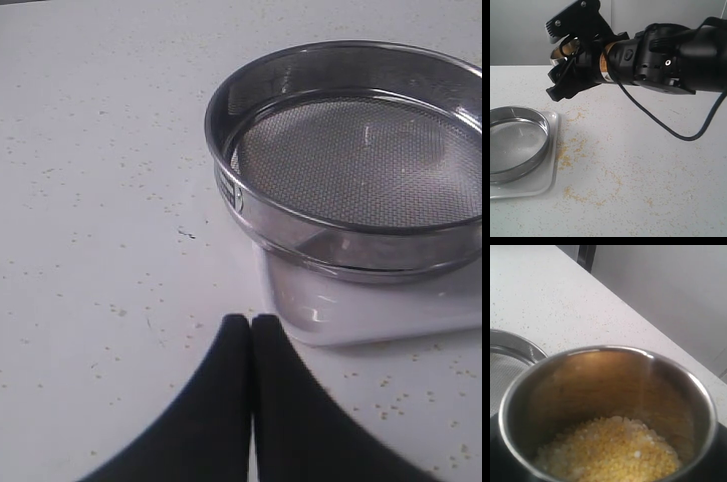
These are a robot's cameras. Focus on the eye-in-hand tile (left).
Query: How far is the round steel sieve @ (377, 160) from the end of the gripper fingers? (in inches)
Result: 10.2 inches
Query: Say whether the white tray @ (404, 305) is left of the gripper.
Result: no
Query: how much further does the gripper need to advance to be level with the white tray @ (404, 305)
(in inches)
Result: 5.6 inches
